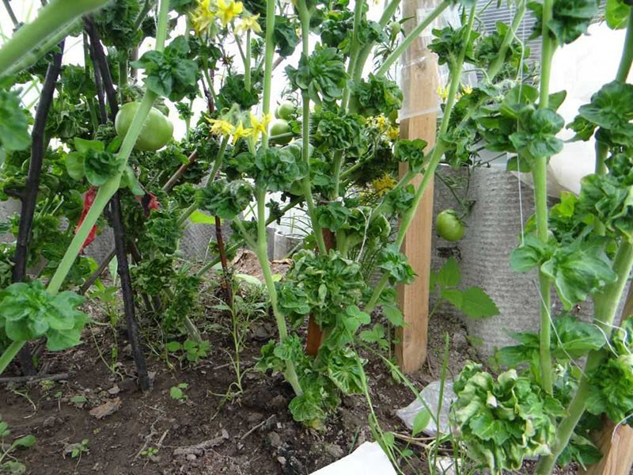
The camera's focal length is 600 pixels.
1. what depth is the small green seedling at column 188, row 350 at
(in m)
0.850
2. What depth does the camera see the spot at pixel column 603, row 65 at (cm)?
77.4
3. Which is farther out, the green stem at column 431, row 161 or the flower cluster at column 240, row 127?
green stem
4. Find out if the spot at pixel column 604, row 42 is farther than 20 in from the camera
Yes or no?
yes
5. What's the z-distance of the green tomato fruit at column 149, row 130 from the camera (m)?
0.673
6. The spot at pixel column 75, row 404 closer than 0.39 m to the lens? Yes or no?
no
